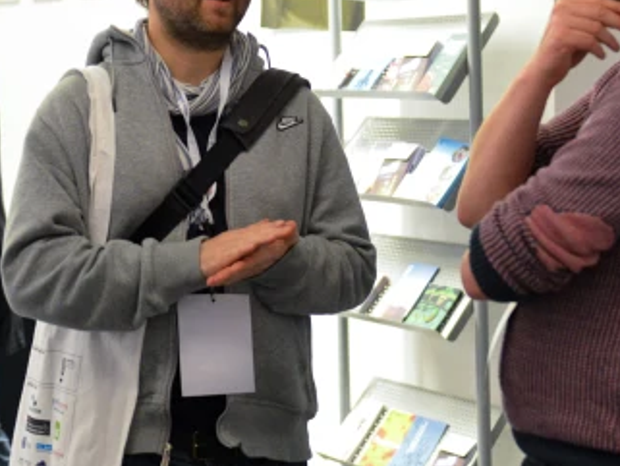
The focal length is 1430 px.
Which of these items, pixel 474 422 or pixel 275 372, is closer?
pixel 275 372

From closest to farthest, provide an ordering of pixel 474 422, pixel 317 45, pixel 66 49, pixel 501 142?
pixel 501 142 → pixel 474 422 → pixel 317 45 → pixel 66 49

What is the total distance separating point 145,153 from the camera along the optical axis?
2055 millimetres

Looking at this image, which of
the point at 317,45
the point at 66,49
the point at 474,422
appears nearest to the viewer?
the point at 474,422

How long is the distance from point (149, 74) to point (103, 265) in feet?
1.09

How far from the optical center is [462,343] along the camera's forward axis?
4.52 m

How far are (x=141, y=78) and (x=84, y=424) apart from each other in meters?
0.52

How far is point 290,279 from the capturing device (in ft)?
6.75

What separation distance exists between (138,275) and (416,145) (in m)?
2.48

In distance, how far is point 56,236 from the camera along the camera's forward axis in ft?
6.57

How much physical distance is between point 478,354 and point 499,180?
89.0 inches

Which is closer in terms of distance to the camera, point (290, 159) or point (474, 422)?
point (290, 159)

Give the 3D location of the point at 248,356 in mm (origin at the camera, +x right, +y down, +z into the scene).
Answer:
(-89, 177, 2046)

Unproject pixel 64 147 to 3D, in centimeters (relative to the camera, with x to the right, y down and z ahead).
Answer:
(-35, -12, 203)

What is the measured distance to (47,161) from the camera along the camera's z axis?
2.03 m

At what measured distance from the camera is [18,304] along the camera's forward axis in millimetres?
2028

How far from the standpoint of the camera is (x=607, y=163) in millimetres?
1630

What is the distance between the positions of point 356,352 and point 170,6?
9.99 ft

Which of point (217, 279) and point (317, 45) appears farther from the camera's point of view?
point (317, 45)

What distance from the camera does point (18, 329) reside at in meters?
3.96

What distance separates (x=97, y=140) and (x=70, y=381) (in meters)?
0.35

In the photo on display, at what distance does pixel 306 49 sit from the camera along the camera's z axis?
525 centimetres

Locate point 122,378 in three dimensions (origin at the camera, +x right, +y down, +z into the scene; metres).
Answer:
(-0.26, 0.20, 2.01)
